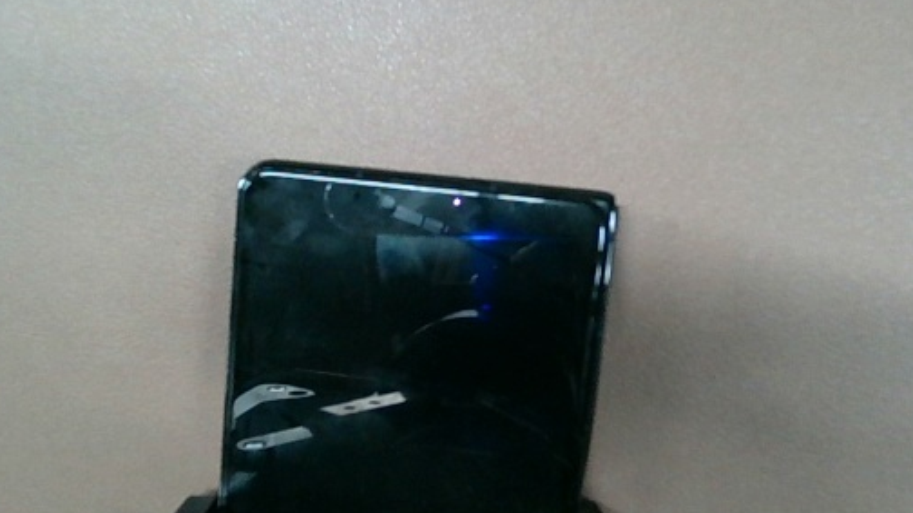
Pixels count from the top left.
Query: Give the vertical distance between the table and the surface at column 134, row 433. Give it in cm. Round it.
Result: 0
